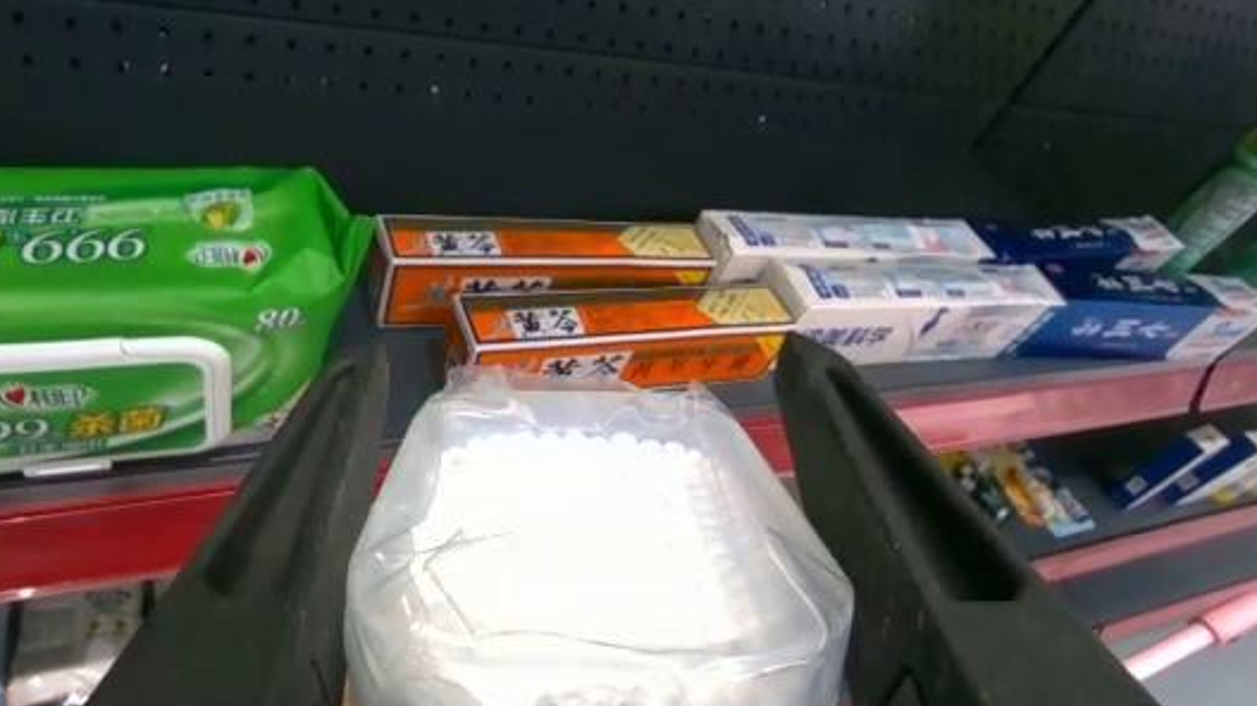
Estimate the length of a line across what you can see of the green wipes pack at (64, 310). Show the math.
Real size ≈ 10.5 cm
Edges: (64, 170), (64, 468)
Size in pixels = 468 − 170 = 298 px
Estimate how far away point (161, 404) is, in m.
0.275
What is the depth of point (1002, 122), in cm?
75.1
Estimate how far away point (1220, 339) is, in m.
0.576
